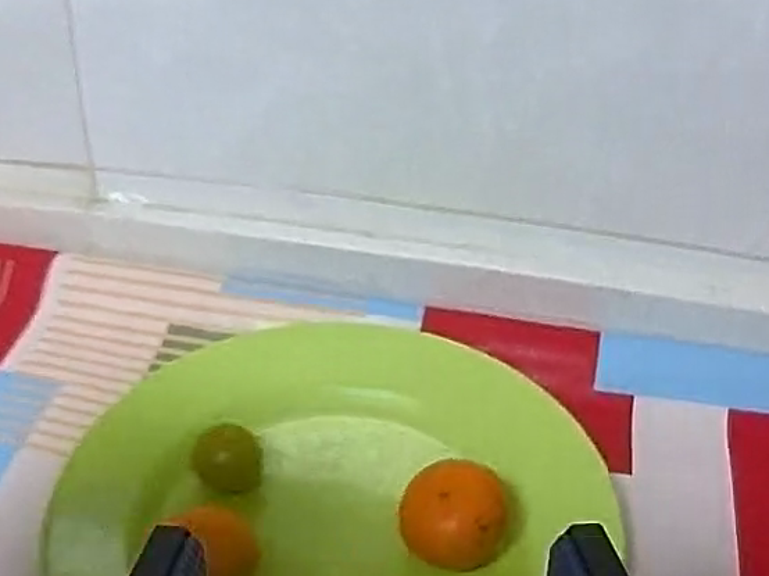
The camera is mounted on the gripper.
Which way does the green fruit at pixel [228, 460] slide in the picture if it's pulled toward the small orange at pixel [451, 515], left or right?
right
If the image were rotated 90 degrees counterclockwise, would the small orange at pixel [451, 515] be above or below the green fruit at pixel [228, 460]?
above
